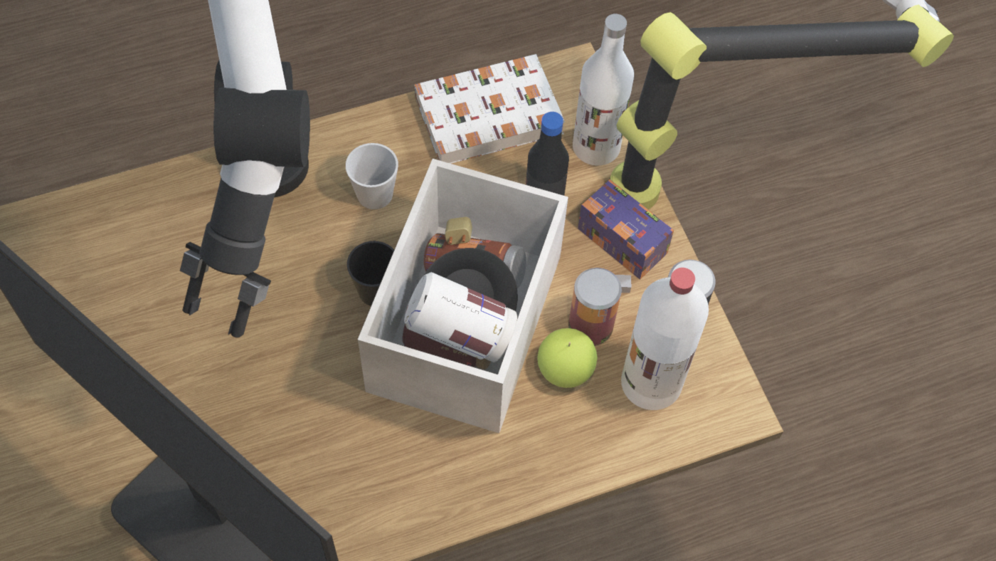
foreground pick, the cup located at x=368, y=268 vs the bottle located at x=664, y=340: The bottle.
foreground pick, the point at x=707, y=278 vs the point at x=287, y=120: The point at x=287, y=120.
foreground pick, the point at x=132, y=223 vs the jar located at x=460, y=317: The jar located at x=460, y=317.
